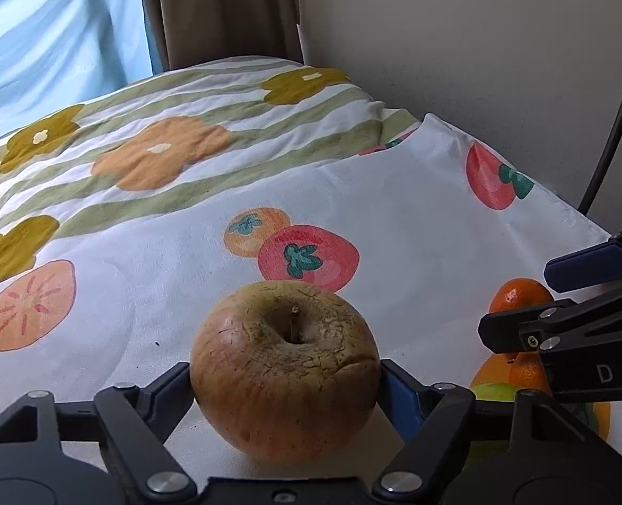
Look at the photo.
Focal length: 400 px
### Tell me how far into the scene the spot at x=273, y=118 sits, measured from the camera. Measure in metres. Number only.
0.797

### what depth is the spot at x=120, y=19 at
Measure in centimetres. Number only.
114.0

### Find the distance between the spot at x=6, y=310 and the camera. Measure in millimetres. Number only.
218

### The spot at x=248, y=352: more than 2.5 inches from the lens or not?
Yes

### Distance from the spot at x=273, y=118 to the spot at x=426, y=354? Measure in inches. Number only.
27.8

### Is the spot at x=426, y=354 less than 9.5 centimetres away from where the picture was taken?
No

